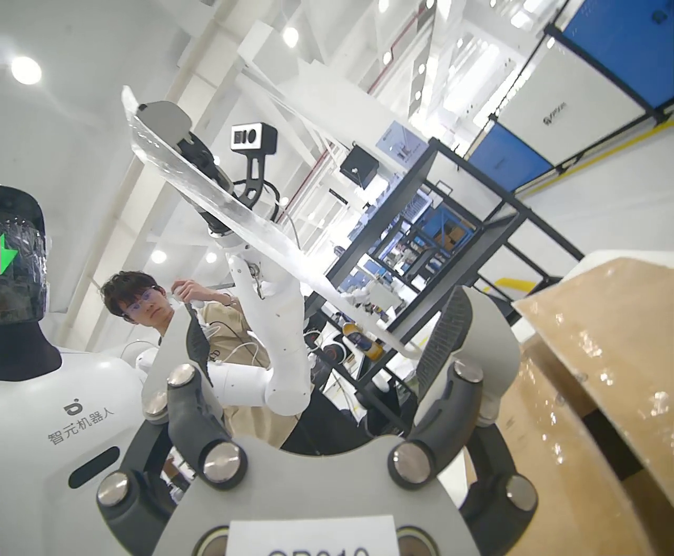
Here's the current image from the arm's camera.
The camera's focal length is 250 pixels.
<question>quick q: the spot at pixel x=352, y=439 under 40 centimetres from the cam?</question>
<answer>No</answer>
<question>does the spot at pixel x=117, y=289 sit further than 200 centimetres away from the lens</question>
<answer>No</answer>
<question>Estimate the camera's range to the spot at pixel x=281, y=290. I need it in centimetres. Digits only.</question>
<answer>45.3</answer>
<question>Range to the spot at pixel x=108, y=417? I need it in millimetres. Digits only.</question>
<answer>346</answer>
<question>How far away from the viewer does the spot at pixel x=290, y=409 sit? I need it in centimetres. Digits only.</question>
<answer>55.7</answer>
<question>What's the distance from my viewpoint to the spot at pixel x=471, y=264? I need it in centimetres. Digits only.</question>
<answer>79.2</answer>
